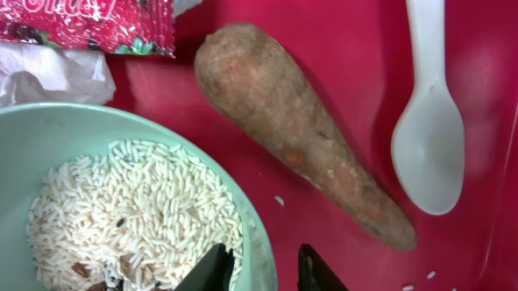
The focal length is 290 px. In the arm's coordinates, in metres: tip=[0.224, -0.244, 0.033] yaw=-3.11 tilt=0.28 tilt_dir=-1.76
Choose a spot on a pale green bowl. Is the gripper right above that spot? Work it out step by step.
Pale green bowl: at (16, 153)
Going straight down, the gripper lands at: (258, 214)
Gap right in the image ≈ -0.091 m
Gap up in the image ≈ 0.033 m
Image right, in the arm's axes = (cos(yaw), sin(yaw)) = (cos(-3.11), sin(-3.11)) = (-1.000, -0.032)
Image up, in the arm's axes = (-sin(yaw), cos(yaw)) = (0.032, -1.000)
Move = gap right * image right + gap up * image up = -0.091 * (-1.000, -0.032) + 0.033 * (0.032, -1.000) = (0.092, -0.030) m
Goal = tip + move = (0.224, -0.244) + (0.092, -0.030) = (0.316, -0.274) m
Length of the move = sqrt(0.092^2 + (-0.030)^2) = 0.097 m
Lined up (within 0.02 m)? 0.097 >= 0.02, so no
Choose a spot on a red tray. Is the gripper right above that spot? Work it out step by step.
Red tray: at (344, 38)
Going straight down, the gripper lands at: (258, 214)
Gap right in the image ≈ 0.037 m
Gap up in the image ≈ 0.080 m
Image right, in the arm's axes = (cos(yaw), sin(yaw)) = (cos(-3.11), sin(-3.11)) = (-1.000, -0.032)
Image up, in the arm's axes = (-sin(yaw), cos(yaw)) = (0.032, -1.000)
Move = gap right * image right + gap up * image up = 0.037 * (-1.000, -0.032) + 0.080 * (0.032, -1.000) = (-0.034, -0.081) m
Goal = tip + move = (0.224, -0.244) + (-0.034, -0.081) = (0.190, -0.325) m
Length of the move = sqrt((-0.034)^2 + (-0.081)^2) = 0.088 m
Lined up (within 0.02 m)? 0.088 >= 0.02, so no
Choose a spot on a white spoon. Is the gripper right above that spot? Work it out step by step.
White spoon: at (427, 140)
Going straight down, the gripper lands at: (258, 214)
Gap right in the image ≈ 0.073 m
Gap up in the image ≈ 0.037 m
Image right, in the arm's axes = (cos(yaw), sin(yaw)) = (cos(-3.11), sin(-3.11)) = (-1.000, -0.032)
Image up, in the arm's axes = (-sin(yaw), cos(yaw)) = (0.032, -1.000)
Move = gap right * image right + gap up * image up = 0.073 * (-1.000, -0.032) + 0.037 * (0.032, -1.000) = (-0.072, -0.039) m
Goal = tip + move = (0.224, -0.244) + (-0.072, -0.039) = (0.152, -0.283) m
Length of the move = sqrt((-0.072)^2 + (-0.039)^2) = 0.082 m
Lined up (within 0.02 m)? 0.082 >= 0.02, so no
